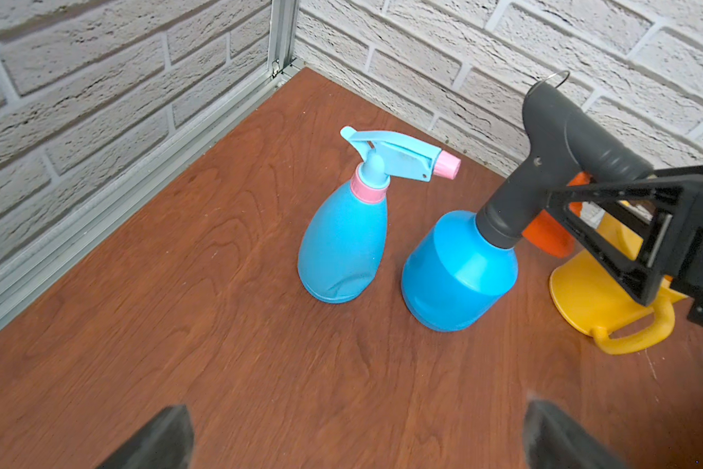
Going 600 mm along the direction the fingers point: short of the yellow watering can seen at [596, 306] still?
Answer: no
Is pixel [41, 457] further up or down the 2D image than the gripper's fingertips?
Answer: down
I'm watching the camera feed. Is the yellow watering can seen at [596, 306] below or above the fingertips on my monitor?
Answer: above
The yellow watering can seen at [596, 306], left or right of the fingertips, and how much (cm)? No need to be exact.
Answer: 28 cm right
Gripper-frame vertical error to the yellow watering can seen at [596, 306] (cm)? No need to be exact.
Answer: 19 cm down
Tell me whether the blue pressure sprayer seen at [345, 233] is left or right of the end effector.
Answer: left
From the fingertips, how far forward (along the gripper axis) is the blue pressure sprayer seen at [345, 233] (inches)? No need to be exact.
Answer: 8 in
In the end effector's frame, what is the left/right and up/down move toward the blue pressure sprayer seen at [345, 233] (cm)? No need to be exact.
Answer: 1 cm left / 7 cm down
